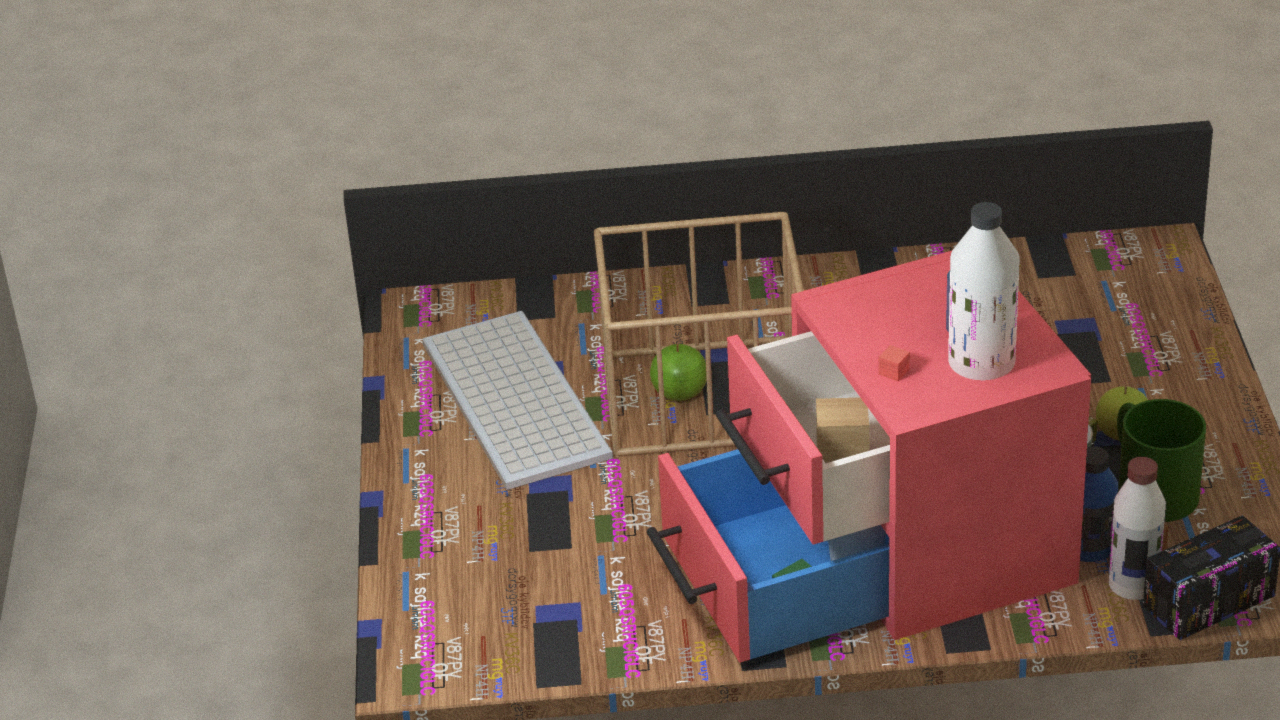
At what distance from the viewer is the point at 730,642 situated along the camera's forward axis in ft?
9.372

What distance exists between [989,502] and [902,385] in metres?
0.158

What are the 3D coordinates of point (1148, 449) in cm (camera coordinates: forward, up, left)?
(295.2, -9.7, -54.9)

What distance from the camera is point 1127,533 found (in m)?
2.860

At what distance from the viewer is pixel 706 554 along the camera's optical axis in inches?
112.45

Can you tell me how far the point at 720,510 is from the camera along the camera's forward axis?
300.5cm

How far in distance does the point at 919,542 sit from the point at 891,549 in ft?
0.097

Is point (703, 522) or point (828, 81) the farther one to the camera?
point (828, 81)

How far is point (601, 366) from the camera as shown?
10.767ft

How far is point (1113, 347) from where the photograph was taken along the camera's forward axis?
10.694 ft

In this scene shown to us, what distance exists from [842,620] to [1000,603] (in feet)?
0.579

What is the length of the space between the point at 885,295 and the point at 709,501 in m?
0.304

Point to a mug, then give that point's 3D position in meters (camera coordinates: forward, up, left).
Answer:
(1168,447), at (3.050, -0.098, -0.590)

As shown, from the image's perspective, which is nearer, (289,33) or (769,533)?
(769,533)

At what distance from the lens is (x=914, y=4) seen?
5123mm

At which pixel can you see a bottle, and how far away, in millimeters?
(1136,528), 2851 millimeters

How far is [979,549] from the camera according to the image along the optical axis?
2849 millimetres

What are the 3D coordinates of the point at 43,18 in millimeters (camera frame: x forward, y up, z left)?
(5251, 656, 1146)

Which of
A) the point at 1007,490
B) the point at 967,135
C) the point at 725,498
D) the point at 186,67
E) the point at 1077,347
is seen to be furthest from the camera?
the point at 186,67
